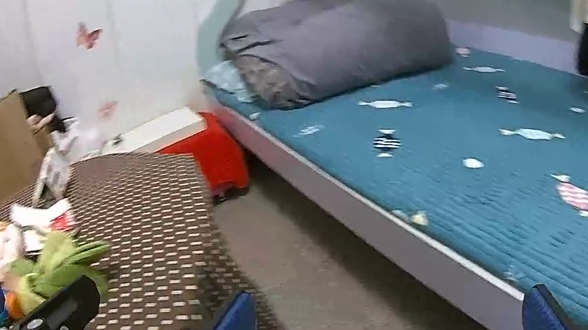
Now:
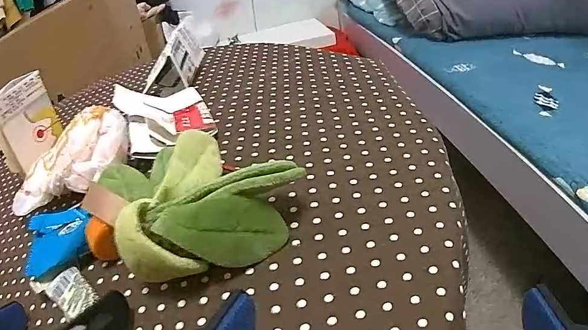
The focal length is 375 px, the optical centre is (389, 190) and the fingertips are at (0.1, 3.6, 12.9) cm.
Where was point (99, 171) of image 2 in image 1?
[9, 265]
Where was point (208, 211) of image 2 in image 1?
[60, 274]
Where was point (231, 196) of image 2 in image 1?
[71, 265]
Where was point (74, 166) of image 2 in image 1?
out of view
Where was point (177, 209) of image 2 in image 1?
[46, 276]
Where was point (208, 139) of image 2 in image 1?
[65, 235]
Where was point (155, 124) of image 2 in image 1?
[39, 230]
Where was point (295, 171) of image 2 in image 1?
[105, 247]
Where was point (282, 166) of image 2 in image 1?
[96, 245]
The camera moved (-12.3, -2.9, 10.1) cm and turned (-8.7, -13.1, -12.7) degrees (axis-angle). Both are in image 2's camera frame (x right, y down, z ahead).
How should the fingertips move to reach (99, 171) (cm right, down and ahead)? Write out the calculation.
In image 1: (9, 265)
Lens distortion: too large to triangulate
Estimated depth ≈ 18.5 cm
Right of the camera ≈ -18.5 cm
Down from the camera ≈ -1.2 cm
Offset = (right, down, depth) - fingertips = (-18.5, -1.2, 18.5) - (0.1, 3.6, 12.9) = (-18.6, -4.8, 5.6) cm
Between the fingers? no
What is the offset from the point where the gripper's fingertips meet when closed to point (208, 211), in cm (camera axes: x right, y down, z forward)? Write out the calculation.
In image 1: (60, 274)
Lens distortion: too large to triangulate
Estimated depth ≈ 14.9 cm
Right of the camera ≈ -7.9 cm
Down from the camera ≈ 0.9 cm
Offset = (right, down, depth) - fingertips = (-7.9, 0.9, 14.9) - (0.1, 3.6, 12.9) = (-8.0, -2.7, 2.0) cm
Between the fingers? no
